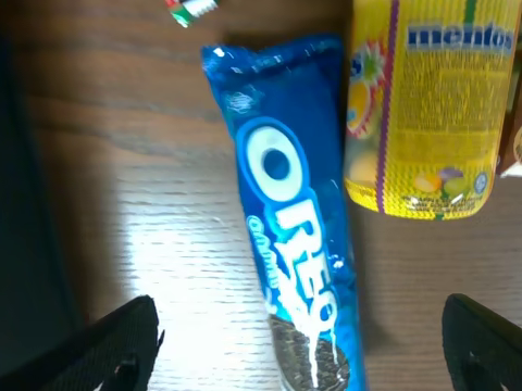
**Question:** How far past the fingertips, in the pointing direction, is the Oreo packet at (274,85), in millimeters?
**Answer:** 68

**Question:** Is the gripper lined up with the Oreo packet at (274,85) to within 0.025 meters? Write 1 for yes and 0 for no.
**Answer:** 0

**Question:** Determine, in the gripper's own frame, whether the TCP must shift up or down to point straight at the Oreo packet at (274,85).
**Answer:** up

